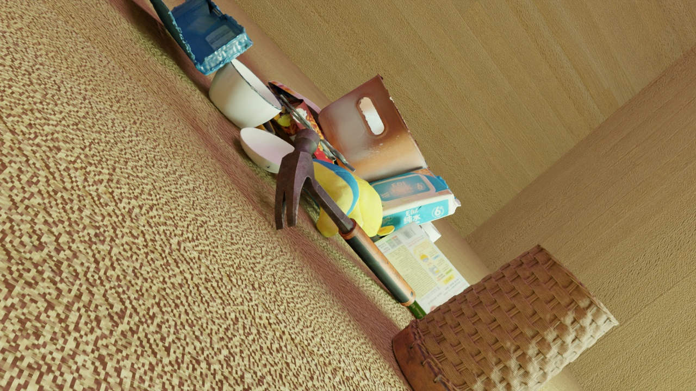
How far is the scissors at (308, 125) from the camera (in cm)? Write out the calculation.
Opposite edges: (277, 93), (351, 171)
True size across the line of sight: about 16.8 cm
Apparent size = sqrt((351 - 277)^2 + (171 - 93)^2) = 108 px
Focal length: about 500 px
Distance from the camera = focal length * true size / apparent size = 500 * 16.8 / 108 = 77.8 cm
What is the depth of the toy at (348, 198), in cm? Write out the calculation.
Opposite edges: (316, 226), (392, 226)
True size across the line of sight: about 12.4 cm
Apparent size = 392 - 316 = 76 px
Distance from the camera = focal length * true size / apparent size = 500 * 12.4 / 76 = 81.6 cm
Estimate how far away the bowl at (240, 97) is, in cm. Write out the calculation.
Opposite edges: (217, 71), (267, 121)
True size across the line of sight: about 11.2 cm
Apparent size = sqrt((267 - 217)^2 + (121 - 71)^2) = 71 px
Distance from the camera = focal length * true size / apparent size = 500 * 11.2 / 71 = 78.9 cm
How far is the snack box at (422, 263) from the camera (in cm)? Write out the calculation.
Opposite edges: (398, 229), (445, 302)
True size across the line of sight: about 14.7 cm
Apparent size = sqrt((445 - 398)^2 + (302 - 229)^2) = 87 px
Distance from the camera = focal length * true size / apparent size = 500 * 14.7 / 87 = 84.5 cm
